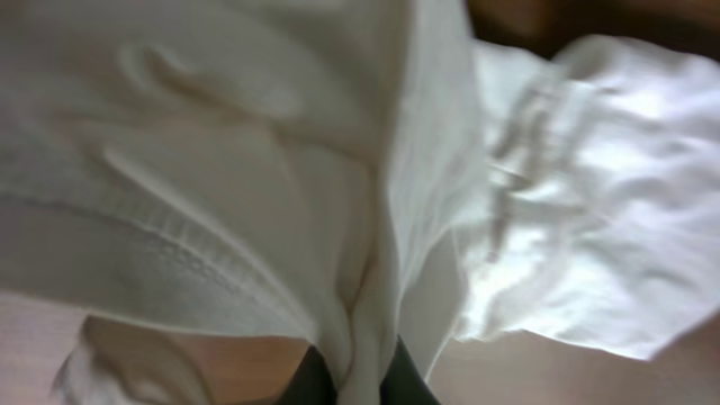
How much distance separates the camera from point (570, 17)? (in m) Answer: 0.178 m
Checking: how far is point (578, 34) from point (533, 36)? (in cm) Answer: 2.3 cm
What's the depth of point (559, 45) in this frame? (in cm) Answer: 18.4 cm
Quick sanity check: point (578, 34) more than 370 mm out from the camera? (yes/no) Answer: No
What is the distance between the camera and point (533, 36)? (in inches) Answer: 7.1 in
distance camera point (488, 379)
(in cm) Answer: 23.6 cm
